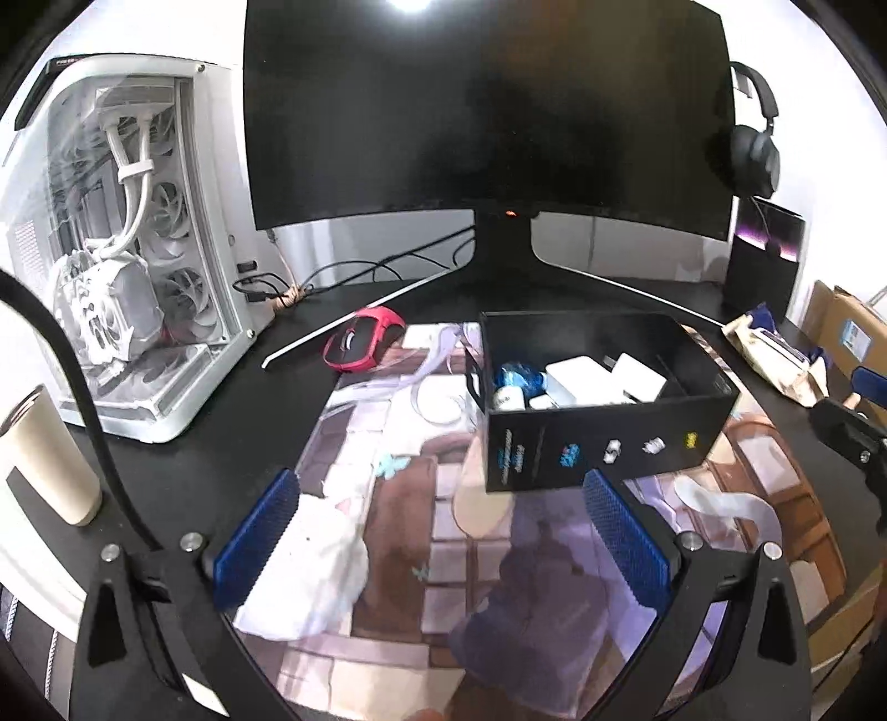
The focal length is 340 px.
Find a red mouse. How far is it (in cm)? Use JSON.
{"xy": [363, 345], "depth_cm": 33.0}
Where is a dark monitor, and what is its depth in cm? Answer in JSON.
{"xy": [488, 106], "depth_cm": 26.1}
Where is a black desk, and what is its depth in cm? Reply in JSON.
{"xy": [183, 472], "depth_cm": 23.3}
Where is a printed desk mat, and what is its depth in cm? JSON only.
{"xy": [388, 533], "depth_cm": 19.1}
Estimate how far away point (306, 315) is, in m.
0.480
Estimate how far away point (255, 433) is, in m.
0.274
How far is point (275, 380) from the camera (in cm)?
34.2
